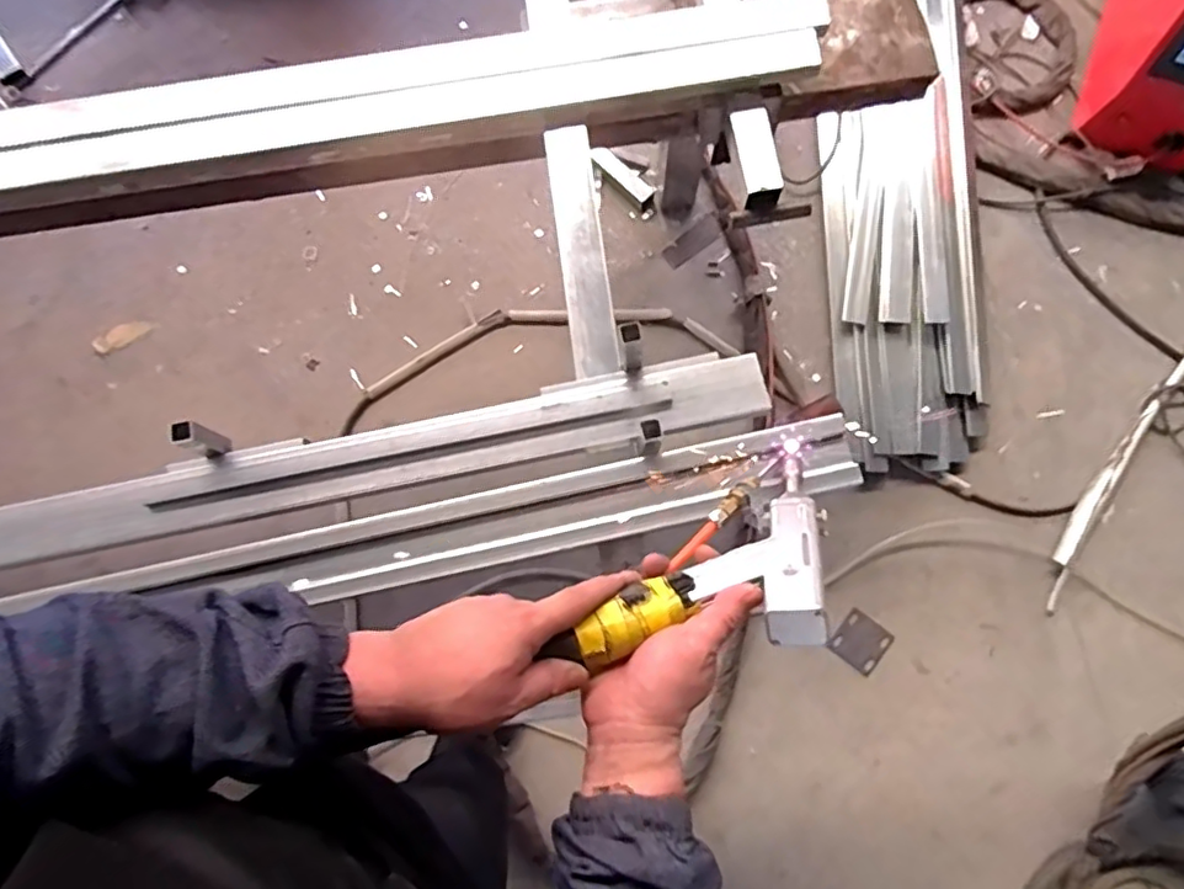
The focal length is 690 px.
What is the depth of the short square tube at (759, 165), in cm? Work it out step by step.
Edges: (747, 109), (767, 211)
True size ≈ 11.7 cm
Size in pixels = sqrt((767 - 747)^2 + (211 - 109)^2) = 104 px
Depth = focal length * true size / size in pixels = 690 * 11.7 / 104 = 77.6 cm
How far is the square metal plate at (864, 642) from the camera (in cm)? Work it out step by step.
Edges: (838, 626), (881, 658)
True size ≈ 10.8 cm
Size in pixels = sqrt((881 - 838)^2 + (658 - 626)^2) = 54 px
Depth = focal length * true size / size in pixels = 690 * 10.8 / 54 = 138.0 cm
